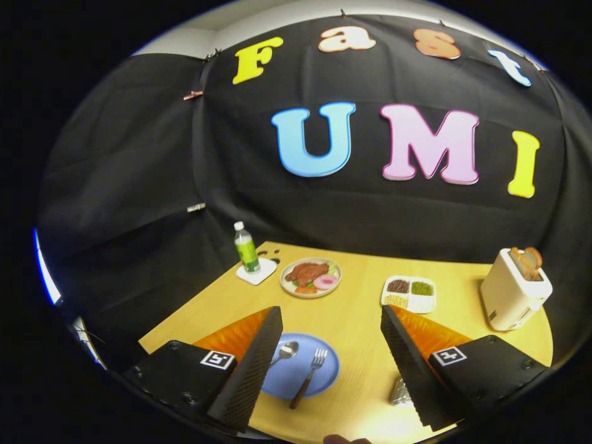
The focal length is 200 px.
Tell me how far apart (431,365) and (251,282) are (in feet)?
2.205

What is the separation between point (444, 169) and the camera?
53.3 cm

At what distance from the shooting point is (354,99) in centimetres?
58.5

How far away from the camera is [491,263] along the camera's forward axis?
1.750 ft

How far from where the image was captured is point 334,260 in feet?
2.546

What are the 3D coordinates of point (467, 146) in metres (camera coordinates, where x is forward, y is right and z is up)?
(0.456, 0.564, 0.315)

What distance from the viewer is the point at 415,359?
2.40 inches

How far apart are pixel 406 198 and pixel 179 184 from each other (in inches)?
41.27

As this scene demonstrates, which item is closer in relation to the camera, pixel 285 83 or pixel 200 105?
pixel 285 83

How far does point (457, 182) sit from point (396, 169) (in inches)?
9.28

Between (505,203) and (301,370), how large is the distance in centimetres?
89.9

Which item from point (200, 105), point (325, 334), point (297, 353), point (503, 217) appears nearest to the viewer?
point (297, 353)

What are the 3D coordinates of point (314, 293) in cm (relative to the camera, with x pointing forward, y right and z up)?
(56.0, 4.9, -24.0)

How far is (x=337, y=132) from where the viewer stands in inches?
26.18

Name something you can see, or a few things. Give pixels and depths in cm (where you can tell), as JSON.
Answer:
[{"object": "blue plate", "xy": [328, 370], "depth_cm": 29.8}, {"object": "food plate", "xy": [311, 277], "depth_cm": 62.9}, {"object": "wire cutlery holder", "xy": [400, 393]}, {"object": "spoon", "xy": [284, 354], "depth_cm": 35.5}, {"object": "table", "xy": [359, 308], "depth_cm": 48.2}, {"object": "bottle", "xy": [246, 248], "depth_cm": 68.5}]

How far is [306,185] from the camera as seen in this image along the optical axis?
804mm

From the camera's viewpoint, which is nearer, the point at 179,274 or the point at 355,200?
the point at 355,200

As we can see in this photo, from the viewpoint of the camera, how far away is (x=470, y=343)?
5.1cm
